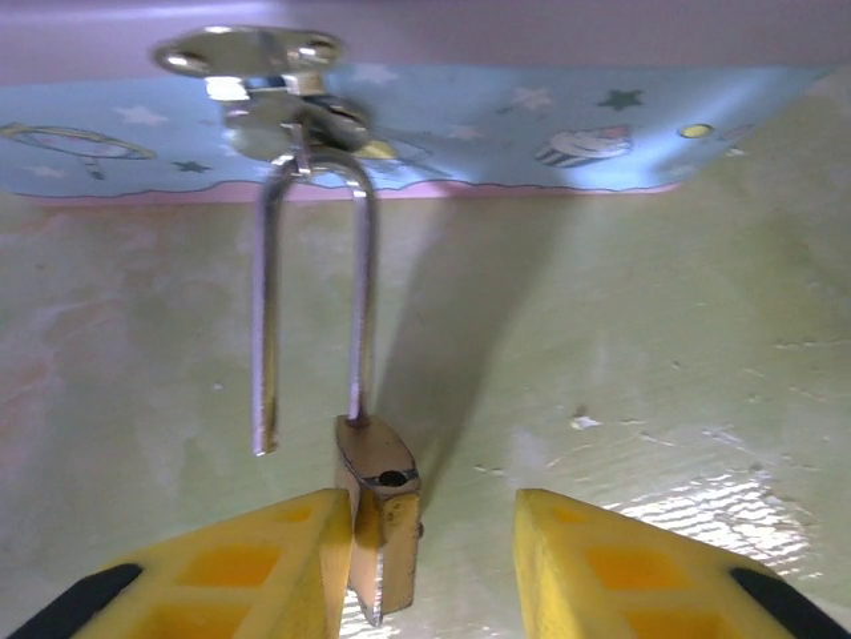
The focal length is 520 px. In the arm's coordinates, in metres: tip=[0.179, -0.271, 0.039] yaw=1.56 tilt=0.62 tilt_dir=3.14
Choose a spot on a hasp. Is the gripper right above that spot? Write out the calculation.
Hasp: pixel (253, 56)
Where the gripper would land: (431, 476)
Gap right in the image ≈ -0.022 m
Gap up in the image ≈ 0.057 m
Image right, in the arm's axes = (cos(yaw), sin(yaw)) = (cos(1.56), sin(1.56)) = (0.011, 1.000)
Image up, in the arm's axes = (-sin(yaw), cos(yaw)) = (-1.000, 0.011)
Move = gap right × image right + gap up × image up = -0.022 × (0.011, 1.000) + 0.057 × (-1.000, 0.011) = (-0.057, -0.021) m
New position = tip + move = (0.179, -0.271) + (-0.057, -0.021) = (0.122, -0.292) m
Distance to move = √((-0.057)² + (-0.021)²) = 0.061 m
Lined up (within 0.02 m)? 0.061 ≥ 0.02, so no
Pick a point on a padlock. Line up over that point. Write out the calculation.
Padlock: pixel (379, 519)
Where the gripper would land: (431, 476)
Gap right in the image ≈ -0.009 m
Gap up in the image ≈ -0.007 m
Image right, in the arm's axes = (cos(yaw), sin(yaw)) = (cos(1.56), sin(1.56)) = (0.011, 1.000)
Image up, in the arm's axes = (-sin(yaw), cos(yaw)) = (-1.000, 0.011)
Move = gap right × image right + gap up × image up = -0.009 × (0.011, 1.000) + (-0.007) × (-1.000, 0.011) = (0.007, -0.009) m
New position = tip + move = (0.179, -0.271) + (0.007, -0.009) = (0.186, -0.280) m
Distance to move = √(0.007² + (-0.009)²) = 0.011 m
Lined up already (within 0.02 m)? 0.011 < 0.02, so yes
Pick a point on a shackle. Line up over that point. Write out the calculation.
Shackle: pixel (361, 306)
Where the gripper would land: (431, 476)
Gap right in the image ≈ -0.016 m
Gap up in the image ≈ 0.035 m
Image right, in the arm's axes = (cos(yaw), sin(yaw)) = (cos(1.56), sin(1.56)) = (0.011, 1.000)
Image up, in the arm's axes = (-sin(yaw), cos(yaw)) = (-1.000, 0.011)
Move = gap right × image right + gap up × image up = -0.016 × (0.011, 1.000) + 0.035 × (-1.000, 0.011) = (-0.035, -0.016) m
New position = tip + move = (0.179, -0.271) + (-0.035, -0.016) = (0.144, -0.287) m
Distance to move = √((-0.035)² + (-0.016)²) = 0.038 m
Lined up already (within 0.02 m)? 0.038 ≥ 0.02, so no
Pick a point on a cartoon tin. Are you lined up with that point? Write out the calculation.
Cartoon tin: pixel (531, 128)
Where the gripper would land: (431, 476)
Gap right in the image ≈ 0.016 m
Gap up in the image ≈ 0.061 m
Image right, in the arm's axes = (cos(yaw), sin(yaw)) = (cos(1.56), sin(1.56)) = (0.011, 1.000)
Image up, in the arm's axes = (-sin(yaw), cos(yaw)) = (-1.000, 0.011)
Move = gap right × image right + gap up × image up = 0.016 × (0.011, 1.000) + 0.061 × (-1.000, 0.011) = (-0.061, 0.017) m
New position = tip + move = (0.179, -0.271) + (-0.061, 0.017) = (0.118, -0.254) m
Distance to move = √((-0.061)² + 0.017²) = 0.063 m
Lined up (within 0.02 m)? 0.063 ≥ 0.02, so no
